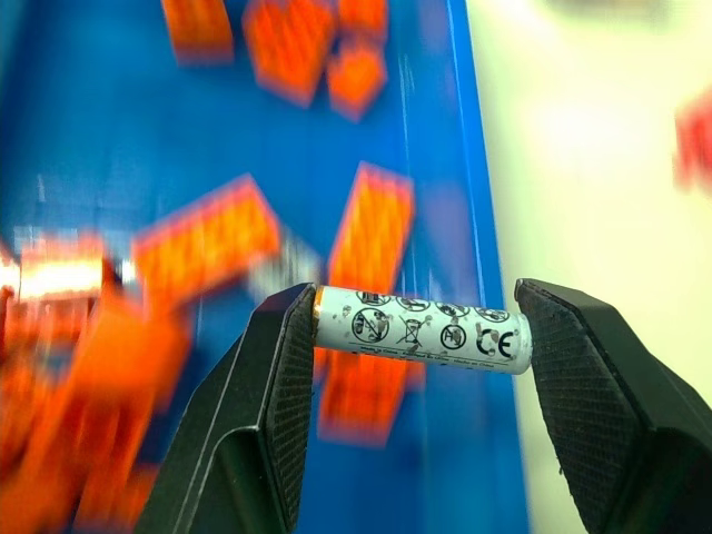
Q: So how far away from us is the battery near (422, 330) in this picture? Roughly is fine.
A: I'd say 9 centimeters.
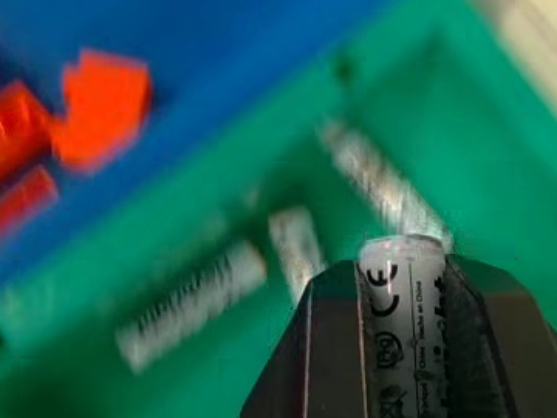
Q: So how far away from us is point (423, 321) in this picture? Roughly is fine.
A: I'd say 9 centimeters.
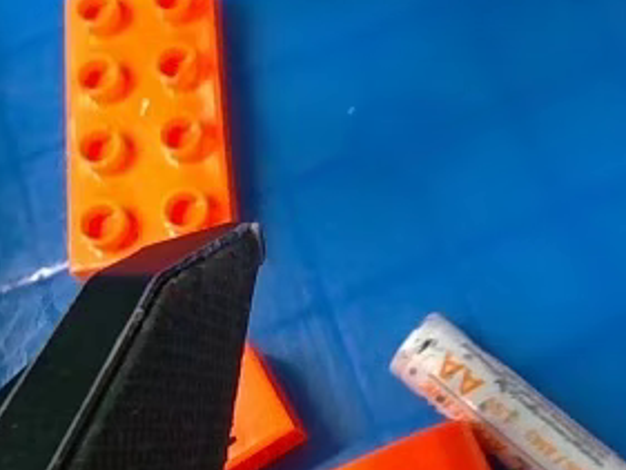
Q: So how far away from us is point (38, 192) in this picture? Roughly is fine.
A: I'd say 18 centimeters.
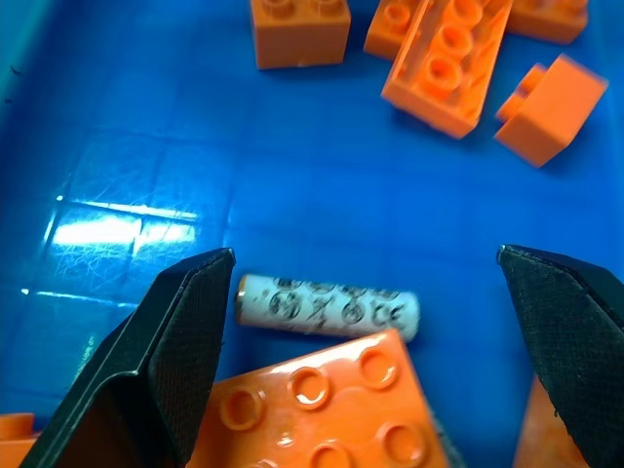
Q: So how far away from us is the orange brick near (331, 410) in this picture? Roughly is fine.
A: I'd say 8 centimeters.
